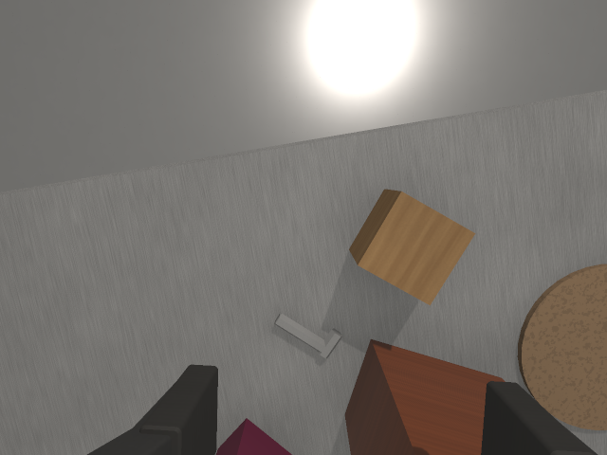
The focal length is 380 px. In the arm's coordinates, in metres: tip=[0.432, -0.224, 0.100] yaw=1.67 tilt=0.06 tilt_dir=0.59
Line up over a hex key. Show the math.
Hex key: pixel (310, 336)
Where the gripper would land: (326, 286)
Gap right in the image: about -0.008 m
Gap up in the image: about -0.028 m
Image right, in the arm's axes = (cos(yaw), sin(yaw)) = (cos(1.67), sin(1.67)) = (-0.099, 0.995)
Image up, in the arm's axes = (-sin(yaw), cos(yaw)) = (-0.995, -0.099)
Move = gap right * image right + gap up * image up = -0.008 * (-0.099, 0.995) + (-0.028) * (-0.995, -0.099) = (0.029, -0.005) m
Goal = tip + move = (0.432, -0.224) + (0.029, -0.005) = (0.461, -0.229) m
Distance to move = sqrt(0.029^2 + (-0.005)^2) = 0.029 m
Lined up before moving (within 0.02 m)? 0.029 >= 0.02, so no
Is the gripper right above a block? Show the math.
Block: pixel (410, 245)
Where the gripper would land: (326, 286)
Gap right in the image: about 0.035 m
Gap up in the image: about 0.032 m
Image right, in the arm's axes = (cos(yaw), sin(yaw)) = (cos(1.67), sin(1.67)) = (-0.099, 0.995)
Image up, in the arm's axes = (-sin(yaw), cos(yaw)) = (-0.995, -0.099)
Move = gap right * image right + gap up * image up = 0.035 * (-0.099, 0.995) + 0.032 * (-0.995, -0.099) = (-0.035, 0.032) m
Goal = tip + move = (0.432, -0.224) + (-0.035, 0.032) = (0.397, -0.192) m
Distance to move = sqrt((-0.035)^2 + 0.032^2) = 0.047 m
Lined up (within 0.02 m)? 0.047 >= 0.02, so no
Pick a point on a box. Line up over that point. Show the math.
Box: pixel (415, 405)
Where the gripper would land: (326, 286)
Gap right in the image: about 0.037 m
Gap up in the image: about -0.033 m
Image right, in the arm's axes = (cos(yaw), sin(yaw)) = (cos(1.67), sin(1.67)) = (-0.099, 0.995)
Image up, in the arm's axes = (-sin(yaw), cos(yaw)) = (-0.995, -0.099)
Move = gap right * image right + gap up * image up = 0.037 * (-0.099, 0.995) + (-0.033) * (-0.995, -0.099) = (0.029, 0.040) m
Goal = tip + move = (0.432, -0.224) + (0.029, 0.040) = (0.461, -0.184) m
Distance to move = sqrt(0.029^2 + 0.040^2) = 0.049 m
Lined up before moving (within 0.02 m)? 0.049 >= 0.02, so no
